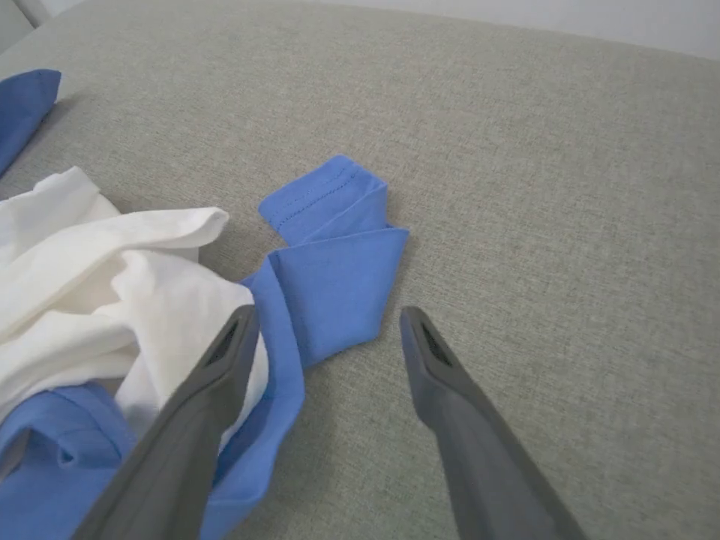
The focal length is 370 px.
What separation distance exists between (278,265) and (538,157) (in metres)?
0.157

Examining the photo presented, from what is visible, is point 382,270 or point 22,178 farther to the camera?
point 22,178

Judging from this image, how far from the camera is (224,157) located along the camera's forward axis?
0.232 metres

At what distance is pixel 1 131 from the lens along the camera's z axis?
25.1 centimetres

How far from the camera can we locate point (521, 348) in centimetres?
16.1

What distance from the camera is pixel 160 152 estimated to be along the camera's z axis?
0.788 feet

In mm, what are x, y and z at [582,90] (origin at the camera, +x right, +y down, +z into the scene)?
(145, -118, 248)

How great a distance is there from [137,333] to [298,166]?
137 millimetres

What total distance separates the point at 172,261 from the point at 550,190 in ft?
0.619

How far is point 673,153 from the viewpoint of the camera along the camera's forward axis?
0.213 m

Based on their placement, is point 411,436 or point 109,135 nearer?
point 411,436

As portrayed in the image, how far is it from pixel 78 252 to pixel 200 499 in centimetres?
12.1

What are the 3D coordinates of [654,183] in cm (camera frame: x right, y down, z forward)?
(15.4, -4.5, 20.1)

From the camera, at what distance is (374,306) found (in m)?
0.168

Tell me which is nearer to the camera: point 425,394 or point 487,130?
point 425,394

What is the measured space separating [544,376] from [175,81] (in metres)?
0.327

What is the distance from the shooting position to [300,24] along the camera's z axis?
328 millimetres

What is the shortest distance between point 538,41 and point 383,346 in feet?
0.882

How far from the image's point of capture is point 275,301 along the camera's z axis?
158mm

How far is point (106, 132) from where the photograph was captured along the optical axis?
0.261 metres

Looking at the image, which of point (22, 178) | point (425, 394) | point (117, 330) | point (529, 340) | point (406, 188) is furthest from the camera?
point (22, 178)

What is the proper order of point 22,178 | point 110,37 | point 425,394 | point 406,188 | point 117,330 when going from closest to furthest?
point 425,394
point 117,330
point 406,188
point 22,178
point 110,37

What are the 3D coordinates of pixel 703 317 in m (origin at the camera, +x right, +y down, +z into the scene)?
(0.146, 0.020, 0.163)
